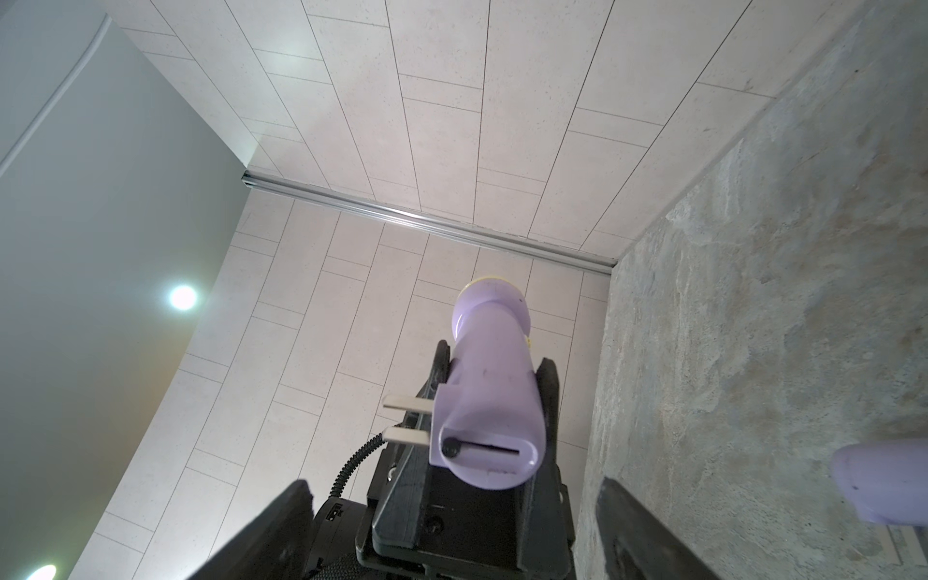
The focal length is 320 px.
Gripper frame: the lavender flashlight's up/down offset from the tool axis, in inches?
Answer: 0.5 up
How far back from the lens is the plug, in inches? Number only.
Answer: 5.0
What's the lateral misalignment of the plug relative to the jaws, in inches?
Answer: 0.6 to the left
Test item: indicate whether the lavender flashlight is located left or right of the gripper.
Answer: right
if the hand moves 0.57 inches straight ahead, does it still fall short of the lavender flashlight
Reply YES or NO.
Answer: YES
